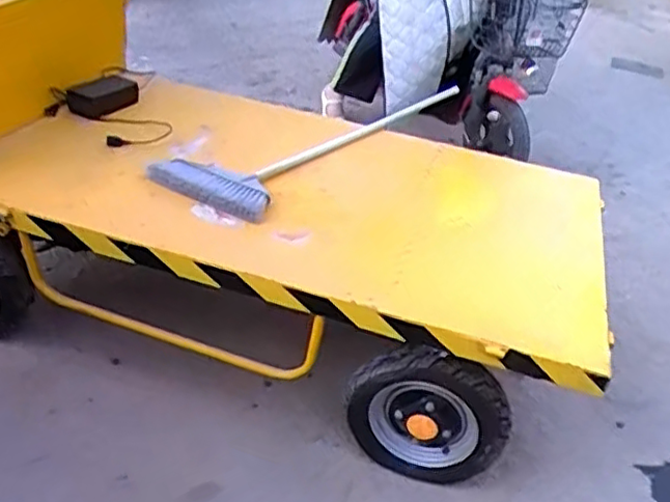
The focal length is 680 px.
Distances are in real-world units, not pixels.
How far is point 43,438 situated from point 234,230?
1.767 ft

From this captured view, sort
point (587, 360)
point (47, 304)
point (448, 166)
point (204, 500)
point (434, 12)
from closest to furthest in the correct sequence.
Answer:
point (587, 360), point (204, 500), point (47, 304), point (448, 166), point (434, 12)

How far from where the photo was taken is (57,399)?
4.462 ft

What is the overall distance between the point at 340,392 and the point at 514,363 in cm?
42.1

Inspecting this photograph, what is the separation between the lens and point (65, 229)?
1.220 meters

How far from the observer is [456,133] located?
2.471 meters

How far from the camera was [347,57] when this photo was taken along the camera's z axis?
273.5 centimetres

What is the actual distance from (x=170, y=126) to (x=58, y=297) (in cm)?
45.7

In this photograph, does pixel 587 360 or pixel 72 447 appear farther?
pixel 72 447

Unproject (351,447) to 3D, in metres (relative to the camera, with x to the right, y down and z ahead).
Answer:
(0.033, 0.398, 1.378)

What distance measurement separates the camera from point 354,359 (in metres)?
1.469

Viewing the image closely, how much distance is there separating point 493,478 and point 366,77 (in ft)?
5.507

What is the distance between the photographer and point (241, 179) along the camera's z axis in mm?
1391

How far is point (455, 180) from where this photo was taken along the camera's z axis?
1654 millimetres

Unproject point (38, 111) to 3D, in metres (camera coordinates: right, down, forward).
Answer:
(-0.679, -0.320, 1.559)

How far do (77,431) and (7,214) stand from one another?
0.439 m

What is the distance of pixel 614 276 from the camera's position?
1.961m

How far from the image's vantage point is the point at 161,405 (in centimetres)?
139.6

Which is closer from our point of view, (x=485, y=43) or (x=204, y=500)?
(x=204, y=500)

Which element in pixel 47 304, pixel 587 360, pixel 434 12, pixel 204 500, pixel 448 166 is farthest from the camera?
pixel 434 12

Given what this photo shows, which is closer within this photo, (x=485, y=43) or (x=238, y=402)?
(x=238, y=402)

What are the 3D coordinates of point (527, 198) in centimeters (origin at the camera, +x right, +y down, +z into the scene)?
(45.8, -12.5, 161.9)

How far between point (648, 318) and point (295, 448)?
1082mm
